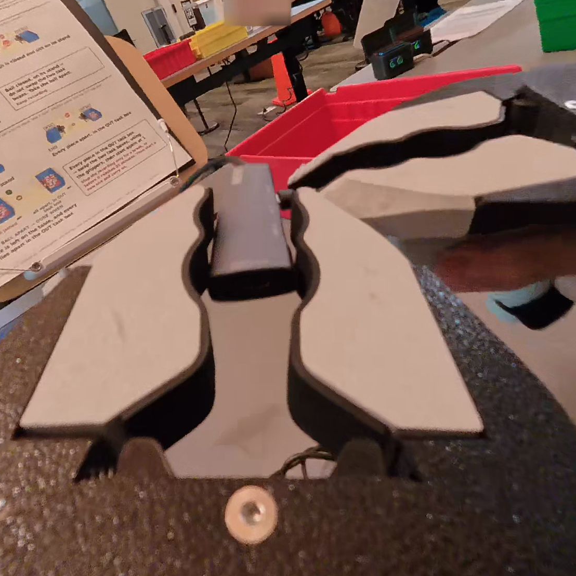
Straight-line distance, the brown board at [197, 136] to the surface at [240, 318]? Give it in millimeters. Number only. 276
From where this photo was taken, how far away is the surface at [321, 141]? Give it in millimeters. Number only. 639
How far is the brown board at [197, 136] from me, looking through this camera? Give it in millimeters. Number only. 551
Which is the more distant of the surface at [200, 292] and the surface at [151, 337]? surface at [200, 292]
Give me the direct distance from the surface at [151, 337] to the surface at [263, 401]. Give it in millimeters. Number only. 287
How far back from the lens is the surface at [263, 401]? Give it in millimeters. Number only. 352
Can you estimate how far the surface at [500, 94] is from the surface at [483, 339]? Give it in millimeters. Number only. 134
